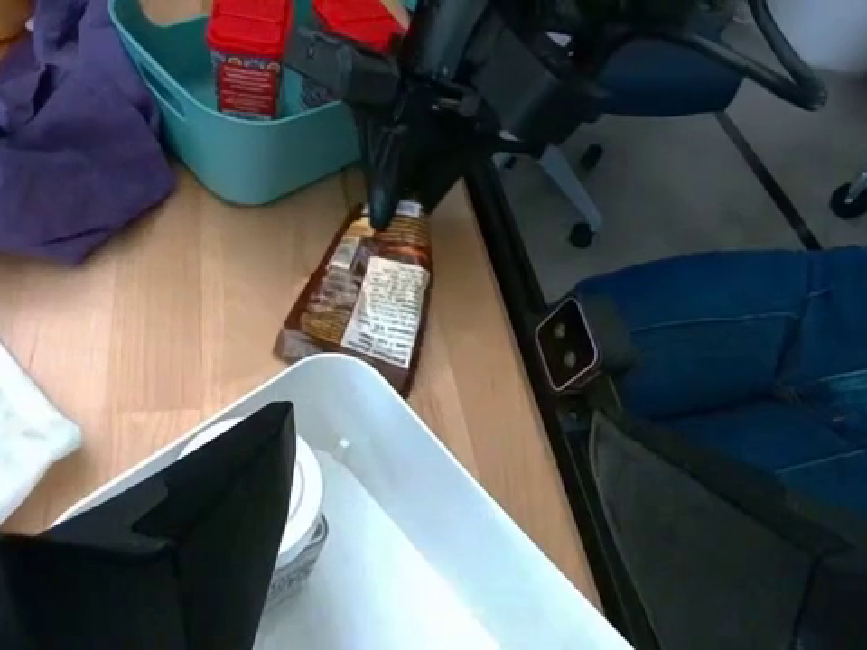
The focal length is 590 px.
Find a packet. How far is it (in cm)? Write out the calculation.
Location: (356, 316)
Edge pixels: (317, 270), (427, 304)
Size in pixels = √((427 - 317)² + (304 - 270)²) = 115 px
Actual size ≈ 7.1 cm
Depth = focal length × actual size / size in pixels = 590 × 7.1 / 115 = 36.4 cm
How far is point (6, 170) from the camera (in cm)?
28.4
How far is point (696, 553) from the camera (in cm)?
7.4
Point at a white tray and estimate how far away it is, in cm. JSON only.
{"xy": [432, 578], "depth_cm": 27.9}
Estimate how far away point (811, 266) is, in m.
0.620
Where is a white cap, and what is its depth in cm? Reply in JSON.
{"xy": [311, 506], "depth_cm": 17.5}
